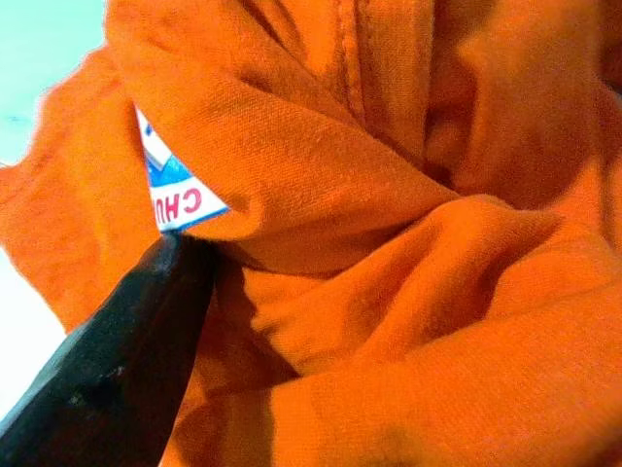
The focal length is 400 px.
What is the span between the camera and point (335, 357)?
0.080 m

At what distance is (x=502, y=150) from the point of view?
0.090 meters

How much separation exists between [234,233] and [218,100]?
0.025 meters

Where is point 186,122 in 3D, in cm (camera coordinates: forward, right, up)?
(7.1, -2.3, 2.0)

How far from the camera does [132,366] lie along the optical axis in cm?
6.1

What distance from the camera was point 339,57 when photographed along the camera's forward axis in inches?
3.01

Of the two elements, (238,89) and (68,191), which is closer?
(238,89)

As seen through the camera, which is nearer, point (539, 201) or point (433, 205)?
point (433, 205)

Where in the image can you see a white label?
[173,190]

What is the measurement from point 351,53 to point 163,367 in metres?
0.067

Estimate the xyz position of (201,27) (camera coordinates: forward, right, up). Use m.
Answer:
(0.076, -0.022, 0.040)

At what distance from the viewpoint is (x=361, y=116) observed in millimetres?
81

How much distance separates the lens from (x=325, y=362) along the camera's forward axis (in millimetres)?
81

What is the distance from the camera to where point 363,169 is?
72 mm

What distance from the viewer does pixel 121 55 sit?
83 millimetres

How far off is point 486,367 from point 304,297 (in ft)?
0.123

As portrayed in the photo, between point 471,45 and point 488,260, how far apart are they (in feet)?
0.146

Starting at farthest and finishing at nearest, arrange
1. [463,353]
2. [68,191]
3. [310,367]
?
[68,191], [310,367], [463,353]
